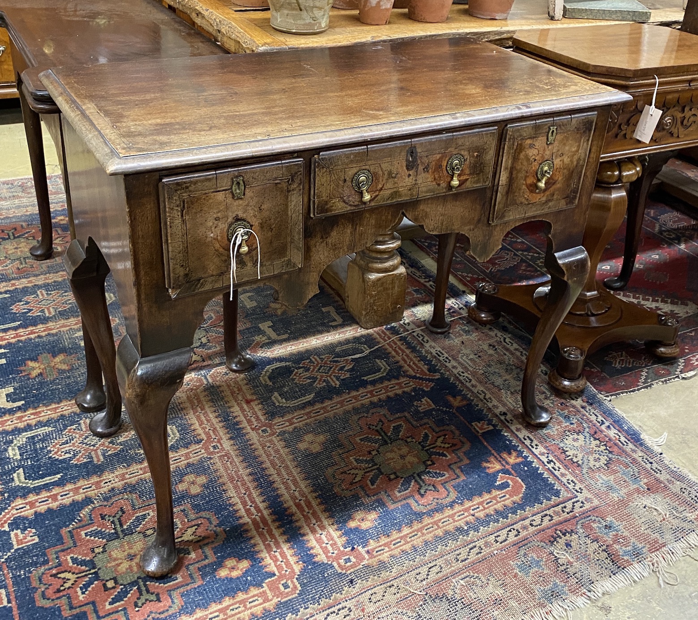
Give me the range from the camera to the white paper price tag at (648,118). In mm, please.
about 2155mm
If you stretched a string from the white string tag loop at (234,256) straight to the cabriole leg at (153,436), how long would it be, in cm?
about 32.7cm
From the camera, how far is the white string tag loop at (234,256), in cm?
about 167.7cm
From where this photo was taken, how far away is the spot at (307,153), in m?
about 1.668m
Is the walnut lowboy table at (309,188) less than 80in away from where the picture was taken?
yes
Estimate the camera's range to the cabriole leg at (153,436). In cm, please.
about 177.0cm
